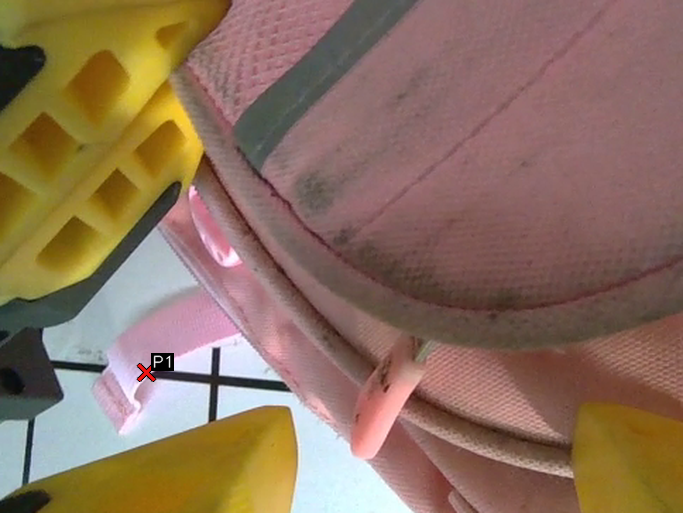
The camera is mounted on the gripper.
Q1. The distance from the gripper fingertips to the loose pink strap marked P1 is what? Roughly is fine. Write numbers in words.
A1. seven inches

